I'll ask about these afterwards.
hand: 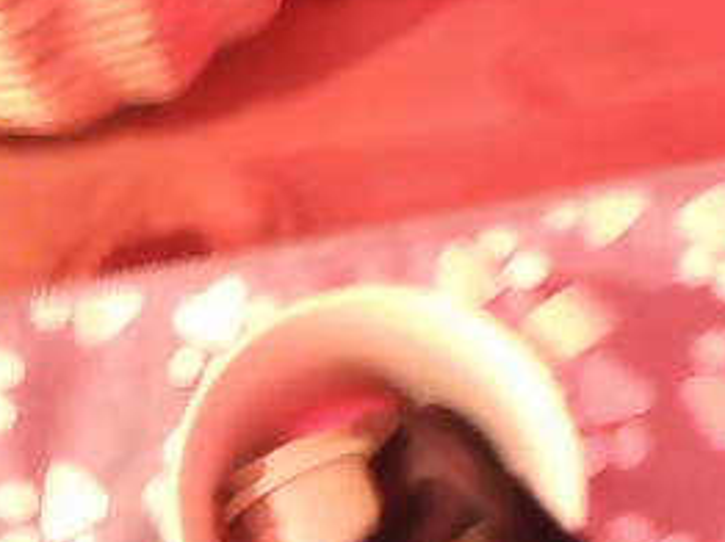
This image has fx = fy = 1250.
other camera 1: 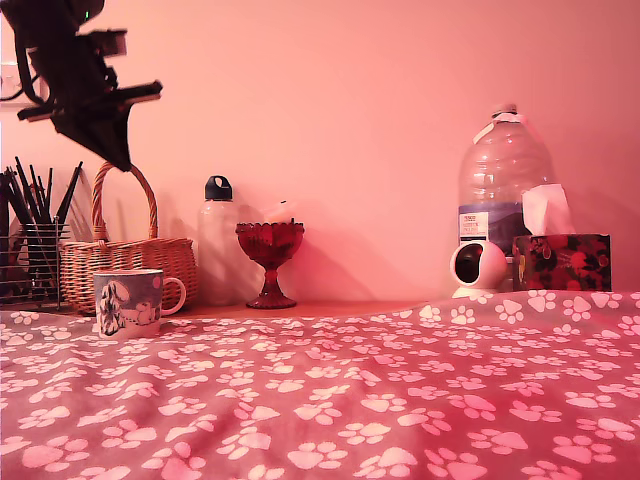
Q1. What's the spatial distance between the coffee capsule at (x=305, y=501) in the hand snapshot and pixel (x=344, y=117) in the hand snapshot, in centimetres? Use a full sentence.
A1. The distance of the coffee capsule at (x=305, y=501) in the hand snapshot from pixel (x=344, y=117) in the hand snapshot is about 12.7 cm.

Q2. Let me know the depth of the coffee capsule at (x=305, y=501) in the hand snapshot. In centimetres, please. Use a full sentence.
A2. Relative to the camera, the coffee capsule at (x=305, y=501) in the hand snapshot sits at a depth of 29.7 cm.

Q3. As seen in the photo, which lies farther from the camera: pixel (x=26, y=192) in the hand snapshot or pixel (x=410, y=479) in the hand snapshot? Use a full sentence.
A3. Of pixel (x=26, y=192) in the hand snapshot and pixel (x=410, y=479) in the hand snapshot, the one sitting further away is pixel (x=26, y=192) in the hand snapshot.

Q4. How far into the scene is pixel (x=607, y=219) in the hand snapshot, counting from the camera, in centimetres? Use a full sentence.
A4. Relative to the camera, pixel (x=607, y=219) in the hand snapshot sits at a depth of 36.0 cm.

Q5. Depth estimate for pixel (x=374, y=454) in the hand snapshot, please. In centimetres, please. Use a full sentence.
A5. The range from the camera to pixel (x=374, y=454) in the hand snapshot is 30.5 cm.

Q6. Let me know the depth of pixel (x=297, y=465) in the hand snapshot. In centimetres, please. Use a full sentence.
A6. Pixel (x=297, y=465) in the hand snapshot lies at roughly 29.9 cm from the camera.

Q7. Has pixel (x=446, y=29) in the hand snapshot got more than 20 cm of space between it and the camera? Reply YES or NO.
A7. YES.

